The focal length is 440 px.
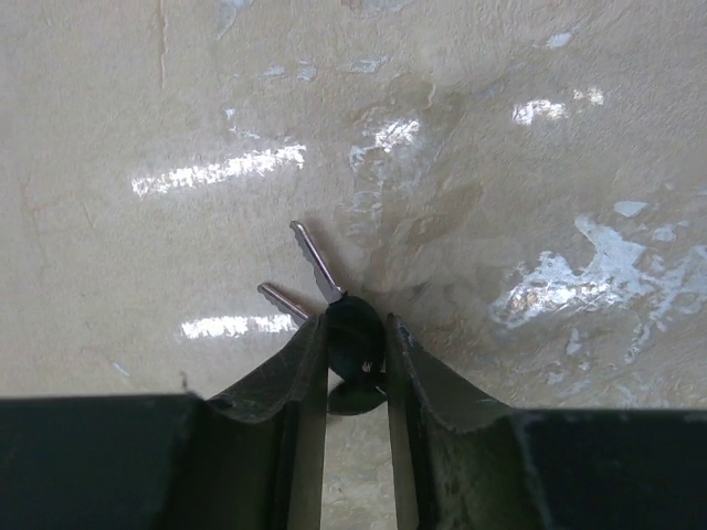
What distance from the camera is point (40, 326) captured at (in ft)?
0.629

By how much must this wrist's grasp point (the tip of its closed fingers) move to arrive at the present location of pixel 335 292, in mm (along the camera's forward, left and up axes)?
(5, 8, 11)

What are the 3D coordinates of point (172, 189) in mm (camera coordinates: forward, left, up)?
(159, 70, 30)

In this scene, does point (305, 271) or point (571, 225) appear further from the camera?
point (305, 271)

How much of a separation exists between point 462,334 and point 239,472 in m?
0.111

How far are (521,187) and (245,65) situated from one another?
0.097m

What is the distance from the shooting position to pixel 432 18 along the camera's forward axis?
0.126 meters

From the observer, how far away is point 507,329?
0.483ft

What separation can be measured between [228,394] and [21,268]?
6.38 inches

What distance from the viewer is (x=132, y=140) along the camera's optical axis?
0.157 metres

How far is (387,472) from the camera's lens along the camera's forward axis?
0.174 meters

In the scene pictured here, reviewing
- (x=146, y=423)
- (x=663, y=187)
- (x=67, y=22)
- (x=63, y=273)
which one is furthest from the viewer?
(x=63, y=273)

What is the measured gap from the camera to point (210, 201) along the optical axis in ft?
0.516

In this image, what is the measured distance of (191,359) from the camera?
0.587ft

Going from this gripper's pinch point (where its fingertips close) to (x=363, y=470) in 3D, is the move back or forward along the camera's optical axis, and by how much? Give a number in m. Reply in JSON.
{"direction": "forward", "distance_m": 0.027}

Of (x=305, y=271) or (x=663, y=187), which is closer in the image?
(x=663, y=187)

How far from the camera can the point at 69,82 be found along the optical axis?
0.156m

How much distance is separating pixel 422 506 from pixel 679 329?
11.3 centimetres

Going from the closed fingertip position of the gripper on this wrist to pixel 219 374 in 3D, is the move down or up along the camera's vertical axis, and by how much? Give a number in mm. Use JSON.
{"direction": "down", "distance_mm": 25}

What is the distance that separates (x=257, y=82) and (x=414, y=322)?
0.097 metres

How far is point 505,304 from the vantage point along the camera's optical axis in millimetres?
145

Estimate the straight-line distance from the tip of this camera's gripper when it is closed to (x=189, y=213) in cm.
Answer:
7.5

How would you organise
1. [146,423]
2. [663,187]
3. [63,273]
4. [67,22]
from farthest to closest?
[63,273] > [67,22] > [663,187] > [146,423]

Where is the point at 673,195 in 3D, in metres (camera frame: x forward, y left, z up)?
(0.126, -0.091, 0.022)

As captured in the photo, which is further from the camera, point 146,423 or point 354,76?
point 354,76

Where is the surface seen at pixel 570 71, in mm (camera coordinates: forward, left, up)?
(122, -59, 57)
